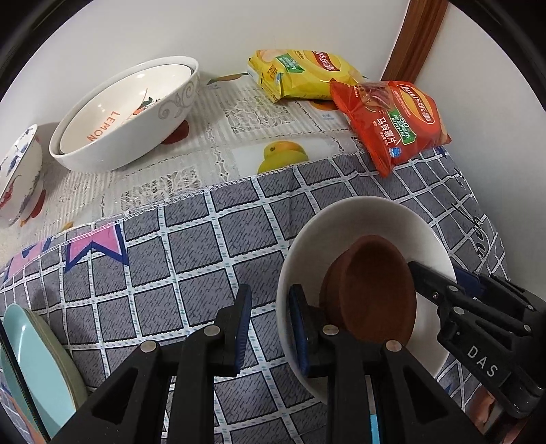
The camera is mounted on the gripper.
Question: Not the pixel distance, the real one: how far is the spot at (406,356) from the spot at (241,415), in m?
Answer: It comes to 0.117 meters.

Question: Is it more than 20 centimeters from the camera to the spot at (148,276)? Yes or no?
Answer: no

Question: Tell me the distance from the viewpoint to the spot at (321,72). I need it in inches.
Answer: It's about 8.3 inches away.

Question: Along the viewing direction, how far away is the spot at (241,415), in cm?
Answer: 10.6 centimeters.

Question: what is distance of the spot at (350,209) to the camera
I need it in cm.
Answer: Its depth is about 11.4 centimeters.

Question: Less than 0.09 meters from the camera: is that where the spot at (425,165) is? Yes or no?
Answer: no

